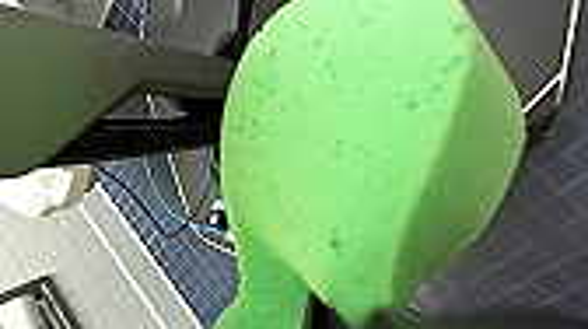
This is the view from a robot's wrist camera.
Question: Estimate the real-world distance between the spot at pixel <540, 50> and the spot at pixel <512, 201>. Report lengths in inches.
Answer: 13.1 in

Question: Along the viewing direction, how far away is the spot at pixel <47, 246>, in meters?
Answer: 0.987 m

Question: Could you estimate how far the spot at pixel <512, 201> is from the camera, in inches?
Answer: 21.8 in

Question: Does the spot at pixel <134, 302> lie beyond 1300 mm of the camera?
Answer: no

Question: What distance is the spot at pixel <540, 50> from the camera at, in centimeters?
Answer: 31.9 cm

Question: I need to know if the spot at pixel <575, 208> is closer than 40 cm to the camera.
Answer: no

